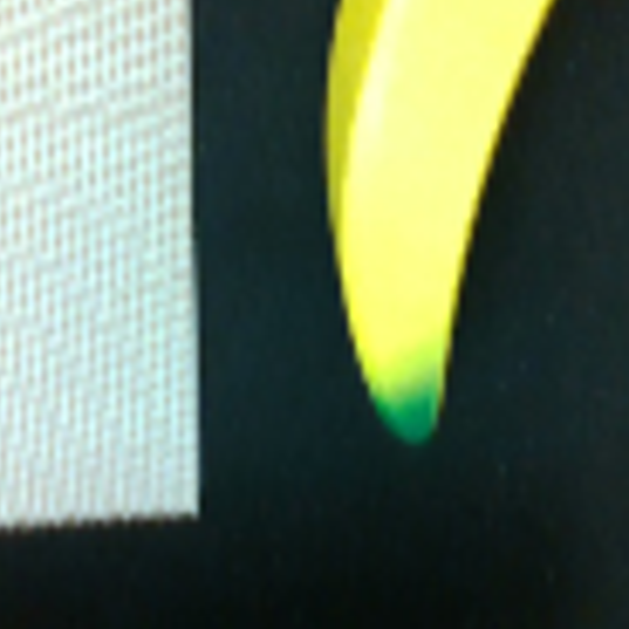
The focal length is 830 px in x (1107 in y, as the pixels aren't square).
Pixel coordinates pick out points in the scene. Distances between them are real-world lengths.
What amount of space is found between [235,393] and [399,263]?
0.114ft

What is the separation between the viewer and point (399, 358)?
0.13 meters

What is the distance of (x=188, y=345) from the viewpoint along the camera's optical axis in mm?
139

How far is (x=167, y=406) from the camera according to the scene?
0.14 m

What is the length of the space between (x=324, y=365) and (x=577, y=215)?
45 millimetres

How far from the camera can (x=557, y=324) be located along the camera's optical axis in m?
0.14

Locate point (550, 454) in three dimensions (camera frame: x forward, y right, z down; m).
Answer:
(0.150, 0.042, 0.019)

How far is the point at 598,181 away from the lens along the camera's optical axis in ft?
0.44

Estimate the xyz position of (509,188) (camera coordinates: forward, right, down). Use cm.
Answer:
(13.6, 3.1, -1.5)

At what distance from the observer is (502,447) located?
0.15 metres

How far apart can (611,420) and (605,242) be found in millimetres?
25

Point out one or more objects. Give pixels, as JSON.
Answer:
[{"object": "banana", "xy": [447, 153]}]

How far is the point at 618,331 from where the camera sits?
144mm

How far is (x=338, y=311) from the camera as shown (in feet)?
0.45
